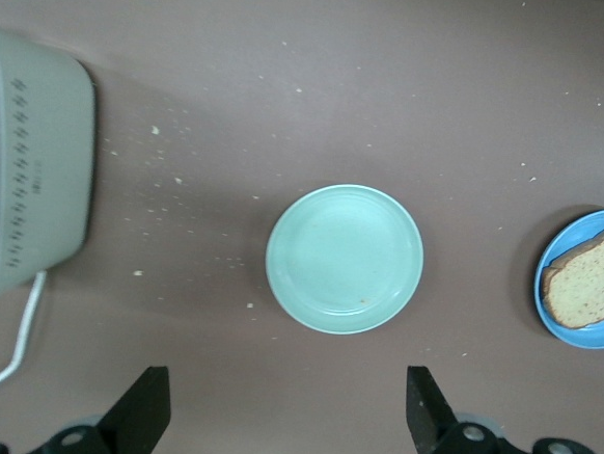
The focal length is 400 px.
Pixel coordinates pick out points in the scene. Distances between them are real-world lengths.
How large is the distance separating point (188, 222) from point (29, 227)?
17.5 centimetres

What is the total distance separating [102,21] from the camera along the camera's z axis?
464mm

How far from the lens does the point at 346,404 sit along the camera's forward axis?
58.2 centimetres

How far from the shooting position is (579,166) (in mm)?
513

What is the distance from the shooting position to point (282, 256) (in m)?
0.520

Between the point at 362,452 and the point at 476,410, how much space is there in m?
0.182

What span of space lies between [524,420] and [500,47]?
1.750 feet

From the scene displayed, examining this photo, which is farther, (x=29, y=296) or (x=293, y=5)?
(x=29, y=296)

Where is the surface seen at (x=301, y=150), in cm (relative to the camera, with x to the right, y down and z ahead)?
(0.0, -9.6, 50.1)

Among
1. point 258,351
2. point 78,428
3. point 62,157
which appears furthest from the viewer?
point 258,351

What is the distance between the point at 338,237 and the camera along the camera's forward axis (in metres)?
0.521

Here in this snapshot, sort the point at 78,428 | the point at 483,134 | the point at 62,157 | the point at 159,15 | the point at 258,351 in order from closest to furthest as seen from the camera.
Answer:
the point at 78,428
the point at 62,157
the point at 159,15
the point at 483,134
the point at 258,351

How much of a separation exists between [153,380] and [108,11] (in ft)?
1.549

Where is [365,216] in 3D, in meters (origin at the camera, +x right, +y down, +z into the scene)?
(0.082, -0.013, 0.514)

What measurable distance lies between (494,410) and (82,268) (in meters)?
0.617

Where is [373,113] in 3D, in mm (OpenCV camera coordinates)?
(88, -140, 493)

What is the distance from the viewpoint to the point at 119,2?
0.460 m

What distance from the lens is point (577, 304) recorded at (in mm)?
531

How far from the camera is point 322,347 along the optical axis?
561 millimetres

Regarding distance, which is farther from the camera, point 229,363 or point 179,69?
point 229,363

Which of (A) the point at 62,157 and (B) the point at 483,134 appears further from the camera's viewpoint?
(B) the point at 483,134

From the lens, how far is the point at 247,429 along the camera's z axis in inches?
23.11

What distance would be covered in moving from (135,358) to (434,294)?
420 mm
